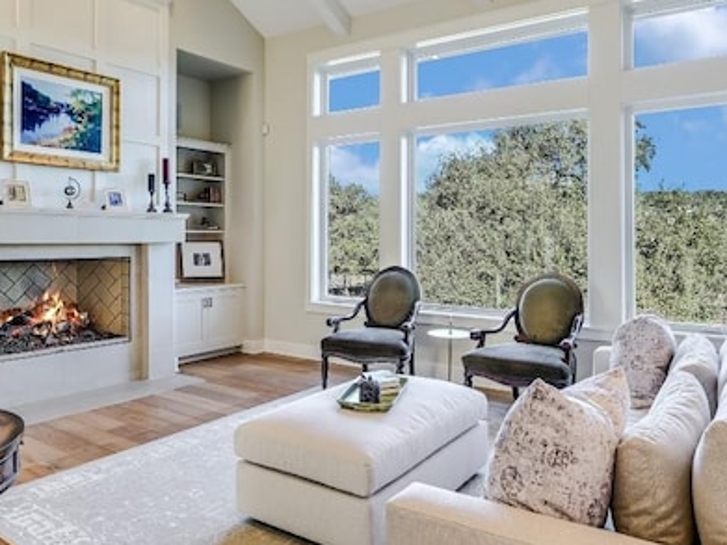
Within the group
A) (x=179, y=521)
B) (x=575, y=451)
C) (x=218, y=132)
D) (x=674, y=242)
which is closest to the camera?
(x=575, y=451)

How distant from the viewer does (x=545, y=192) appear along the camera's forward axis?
5.05 meters

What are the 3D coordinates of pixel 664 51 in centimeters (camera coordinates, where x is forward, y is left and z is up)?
(447, -221, 163)

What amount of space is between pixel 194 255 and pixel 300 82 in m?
2.16

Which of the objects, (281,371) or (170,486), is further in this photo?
(281,371)

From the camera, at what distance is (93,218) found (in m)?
4.92

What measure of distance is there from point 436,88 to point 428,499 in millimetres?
4605

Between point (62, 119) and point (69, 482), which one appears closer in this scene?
point (69, 482)

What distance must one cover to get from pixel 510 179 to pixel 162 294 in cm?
325

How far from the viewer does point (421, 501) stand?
155 centimetres

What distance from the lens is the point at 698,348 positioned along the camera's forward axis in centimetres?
285

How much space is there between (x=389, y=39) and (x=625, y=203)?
8.46ft

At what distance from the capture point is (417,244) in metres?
5.77

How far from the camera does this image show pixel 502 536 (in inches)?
54.7

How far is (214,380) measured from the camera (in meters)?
5.49

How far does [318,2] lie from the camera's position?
221 inches

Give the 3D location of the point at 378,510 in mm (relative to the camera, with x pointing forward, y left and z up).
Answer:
(2466, -56, -920)

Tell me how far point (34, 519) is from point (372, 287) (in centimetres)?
317

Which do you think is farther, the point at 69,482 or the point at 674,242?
the point at 674,242

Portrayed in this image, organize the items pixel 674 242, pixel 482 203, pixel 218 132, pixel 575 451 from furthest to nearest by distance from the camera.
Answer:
1. pixel 218 132
2. pixel 482 203
3. pixel 674 242
4. pixel 575 451

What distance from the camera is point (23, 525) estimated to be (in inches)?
108

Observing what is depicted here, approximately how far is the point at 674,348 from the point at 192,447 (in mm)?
2762

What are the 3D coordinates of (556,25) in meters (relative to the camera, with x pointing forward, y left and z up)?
(4.90, -1.57, 2.01)
